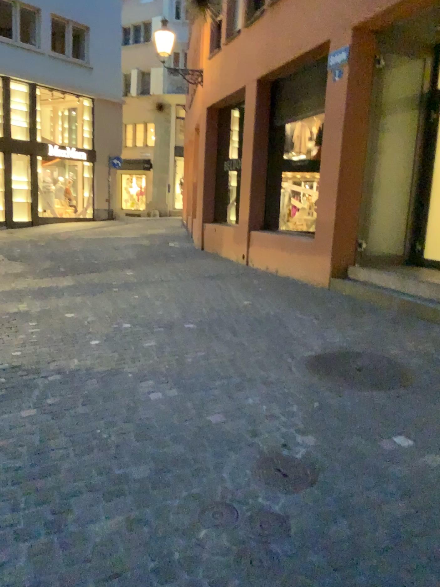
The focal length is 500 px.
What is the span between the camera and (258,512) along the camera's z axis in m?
1.97

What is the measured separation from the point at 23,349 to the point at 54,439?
1.60m

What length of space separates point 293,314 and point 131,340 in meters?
1.71

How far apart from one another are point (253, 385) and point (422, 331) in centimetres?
205

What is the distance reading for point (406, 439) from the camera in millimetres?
2524

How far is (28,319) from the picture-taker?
16.1 feet

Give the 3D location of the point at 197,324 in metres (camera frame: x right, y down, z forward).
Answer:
(-0.21, 0.29, 4.63)

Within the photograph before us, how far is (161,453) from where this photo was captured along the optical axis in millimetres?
2379

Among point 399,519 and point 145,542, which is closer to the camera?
point 145,542

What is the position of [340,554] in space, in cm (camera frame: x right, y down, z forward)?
(42, 91, 174)

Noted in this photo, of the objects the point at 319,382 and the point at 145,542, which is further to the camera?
the point at 319,382

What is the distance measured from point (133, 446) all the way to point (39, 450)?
442mm

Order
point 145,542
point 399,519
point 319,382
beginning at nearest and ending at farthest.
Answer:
1. point 145,542
2. point 399,519
3. point 319,382

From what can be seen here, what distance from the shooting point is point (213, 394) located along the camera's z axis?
304 cm

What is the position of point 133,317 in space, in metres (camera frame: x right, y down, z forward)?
(-0.85, 0.23, 4.90)

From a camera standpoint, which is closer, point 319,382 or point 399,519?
point 399,519

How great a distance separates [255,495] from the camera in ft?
6.80

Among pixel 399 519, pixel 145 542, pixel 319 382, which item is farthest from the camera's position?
pixel 319 382

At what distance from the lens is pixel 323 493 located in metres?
2.09

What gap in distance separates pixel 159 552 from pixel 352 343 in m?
2.68

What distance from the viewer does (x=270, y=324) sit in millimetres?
4621

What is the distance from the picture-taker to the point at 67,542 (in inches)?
70.5

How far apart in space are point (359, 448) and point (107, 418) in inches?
52.2
